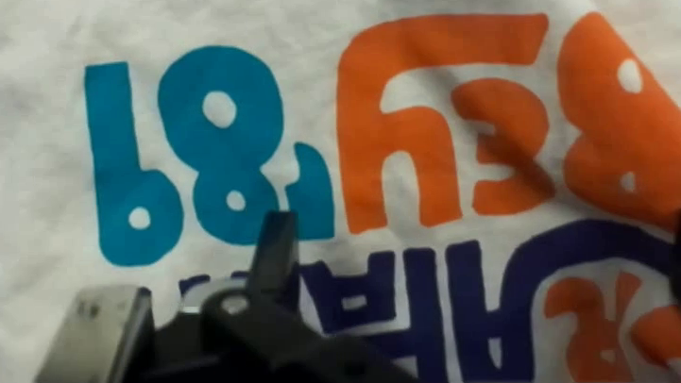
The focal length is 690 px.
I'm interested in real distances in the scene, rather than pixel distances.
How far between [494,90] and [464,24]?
0.058 ft

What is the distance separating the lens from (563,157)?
16.6cm

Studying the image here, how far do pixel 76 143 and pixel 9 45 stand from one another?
0.031 metres

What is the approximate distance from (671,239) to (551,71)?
0.050m

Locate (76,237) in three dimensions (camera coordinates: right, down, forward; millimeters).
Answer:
(-73, 13, 195)

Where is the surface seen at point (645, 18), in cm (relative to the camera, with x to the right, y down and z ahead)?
(7.4, -4.2, 16.3)

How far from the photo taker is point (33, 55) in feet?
0.613

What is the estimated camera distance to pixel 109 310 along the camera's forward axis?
11.1 cm

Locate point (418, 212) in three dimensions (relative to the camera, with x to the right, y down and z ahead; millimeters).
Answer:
(20, 5, 179)

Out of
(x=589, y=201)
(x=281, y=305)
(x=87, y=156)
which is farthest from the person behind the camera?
(x=87, y=156)

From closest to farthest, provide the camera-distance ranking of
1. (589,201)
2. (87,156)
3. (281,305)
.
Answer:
(281,305)
(589,201)
(87,156)

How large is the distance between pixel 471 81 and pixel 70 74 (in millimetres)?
106

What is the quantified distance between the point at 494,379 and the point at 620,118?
0.246 ft

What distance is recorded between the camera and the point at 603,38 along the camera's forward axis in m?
0.156

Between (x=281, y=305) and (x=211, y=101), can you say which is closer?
(x=281, y=305)

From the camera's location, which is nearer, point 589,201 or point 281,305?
point 281,305

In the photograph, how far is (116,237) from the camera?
194mm

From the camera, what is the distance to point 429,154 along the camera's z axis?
17.6 centimetres

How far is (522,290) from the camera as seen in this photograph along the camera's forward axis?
178 mm

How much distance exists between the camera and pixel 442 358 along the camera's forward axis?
0.184 meters

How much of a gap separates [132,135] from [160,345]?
0.089 m

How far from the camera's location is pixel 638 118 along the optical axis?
0.513 ft
